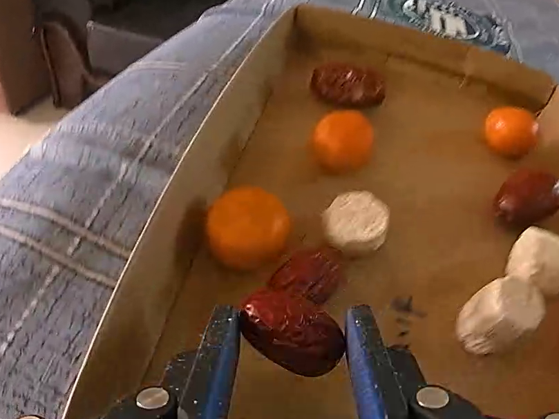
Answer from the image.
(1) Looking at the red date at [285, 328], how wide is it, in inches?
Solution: About 0.8 in.
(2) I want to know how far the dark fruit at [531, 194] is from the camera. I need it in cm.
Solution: The camera is 19.0 cm from the dark fruit at [531, 194].
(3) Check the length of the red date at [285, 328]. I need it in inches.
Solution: Best guess, 1.3 in.
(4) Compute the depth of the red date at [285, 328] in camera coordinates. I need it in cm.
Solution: I'd say 11.6 cm.
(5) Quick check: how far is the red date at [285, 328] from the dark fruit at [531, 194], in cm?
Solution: ~14.8 cm
